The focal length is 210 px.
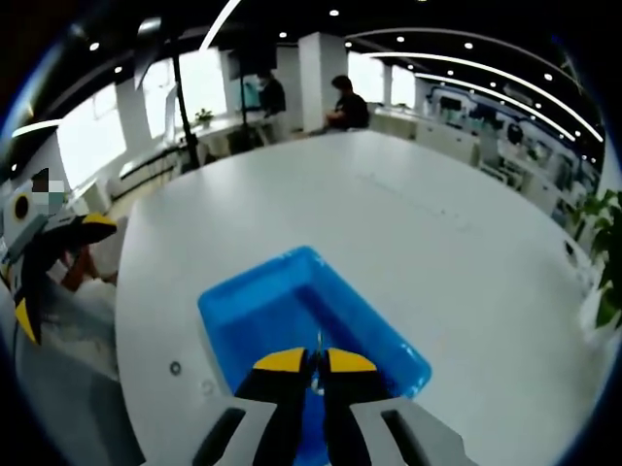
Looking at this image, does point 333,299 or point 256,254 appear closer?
point 333,299

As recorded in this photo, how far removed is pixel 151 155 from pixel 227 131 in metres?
1.36

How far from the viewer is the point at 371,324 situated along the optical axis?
15.3 centimetres

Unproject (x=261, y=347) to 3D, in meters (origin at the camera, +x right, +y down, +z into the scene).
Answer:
(-0.050, 0.097, 0.180)

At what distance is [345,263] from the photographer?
0.867 feet

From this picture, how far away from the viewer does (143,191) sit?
2474mm

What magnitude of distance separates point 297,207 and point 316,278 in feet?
0.65

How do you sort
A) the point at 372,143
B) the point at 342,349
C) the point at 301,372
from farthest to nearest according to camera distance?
the point at 372,143, the point at 342,349, the point at 301,372

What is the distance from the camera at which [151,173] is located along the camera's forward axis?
9.251 feet

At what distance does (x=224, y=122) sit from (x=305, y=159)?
226.4 cm

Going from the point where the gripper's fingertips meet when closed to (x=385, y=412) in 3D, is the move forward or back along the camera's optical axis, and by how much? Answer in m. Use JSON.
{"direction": "back", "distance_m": 0.079}

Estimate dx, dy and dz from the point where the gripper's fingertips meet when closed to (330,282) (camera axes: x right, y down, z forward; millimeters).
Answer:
(12, -30, 61)

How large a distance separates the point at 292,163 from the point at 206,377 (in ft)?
1.83

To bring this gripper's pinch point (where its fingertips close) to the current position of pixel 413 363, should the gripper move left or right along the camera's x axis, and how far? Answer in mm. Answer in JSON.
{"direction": "right", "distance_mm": 68}

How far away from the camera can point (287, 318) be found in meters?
0.20

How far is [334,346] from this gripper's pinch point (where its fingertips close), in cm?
6.5

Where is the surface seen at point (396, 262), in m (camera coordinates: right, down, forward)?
(0.112, 0.020, 0.262)

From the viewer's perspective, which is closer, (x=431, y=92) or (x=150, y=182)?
(x=150, y=182)

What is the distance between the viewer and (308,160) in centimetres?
57.4

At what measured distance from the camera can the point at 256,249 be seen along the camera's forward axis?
28.9 centimetres

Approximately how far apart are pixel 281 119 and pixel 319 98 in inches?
60.06

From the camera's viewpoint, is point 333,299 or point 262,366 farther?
point 333,299

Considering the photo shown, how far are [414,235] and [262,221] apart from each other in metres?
0.25

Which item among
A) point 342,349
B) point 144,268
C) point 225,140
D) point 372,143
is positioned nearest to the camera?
point 342,349

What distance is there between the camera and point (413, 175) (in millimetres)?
495

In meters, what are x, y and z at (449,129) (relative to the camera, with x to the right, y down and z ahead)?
(1.540, -1.345, 1.659)

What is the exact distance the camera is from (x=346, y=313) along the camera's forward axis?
0.18 meters
